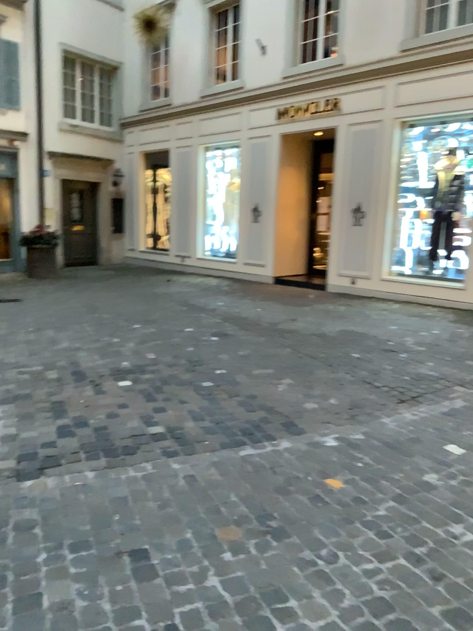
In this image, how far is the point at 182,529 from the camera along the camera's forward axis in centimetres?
220

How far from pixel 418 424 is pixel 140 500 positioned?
1.92 m

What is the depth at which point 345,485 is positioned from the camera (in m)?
2.61

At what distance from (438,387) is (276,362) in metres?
1.36

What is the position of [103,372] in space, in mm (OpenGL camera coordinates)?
(-1084, -522, -4320)

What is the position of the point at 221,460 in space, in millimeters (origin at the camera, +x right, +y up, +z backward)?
(-75, -830, -2871)

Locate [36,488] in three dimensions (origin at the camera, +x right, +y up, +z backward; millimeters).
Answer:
(-957, -864, -2537)

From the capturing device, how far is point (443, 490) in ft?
8.39

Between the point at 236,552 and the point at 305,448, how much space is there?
1.07 metres

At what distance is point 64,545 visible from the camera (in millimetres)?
2096

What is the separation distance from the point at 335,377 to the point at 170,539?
2.52 metres

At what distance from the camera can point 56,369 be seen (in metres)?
4.33

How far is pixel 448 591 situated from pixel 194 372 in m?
2.81

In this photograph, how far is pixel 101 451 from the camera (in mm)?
2951

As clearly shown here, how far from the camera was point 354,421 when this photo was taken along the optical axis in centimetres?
347

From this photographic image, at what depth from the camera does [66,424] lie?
10.8ft

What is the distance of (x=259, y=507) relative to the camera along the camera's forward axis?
239cm

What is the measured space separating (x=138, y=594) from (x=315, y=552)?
2.28 feet
